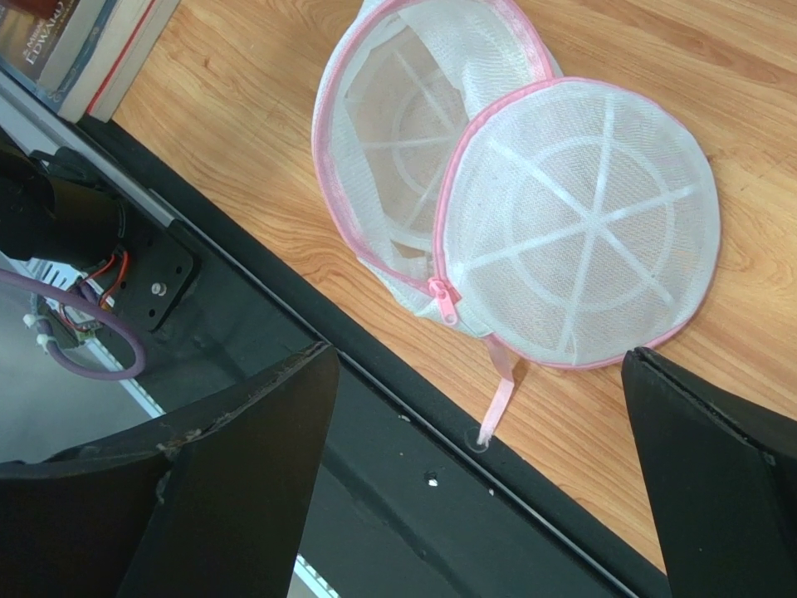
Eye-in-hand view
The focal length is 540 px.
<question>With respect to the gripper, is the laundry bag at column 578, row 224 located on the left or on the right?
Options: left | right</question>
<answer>right</answer>
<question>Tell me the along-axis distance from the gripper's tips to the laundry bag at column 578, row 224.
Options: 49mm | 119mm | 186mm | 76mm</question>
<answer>119mm</answer>
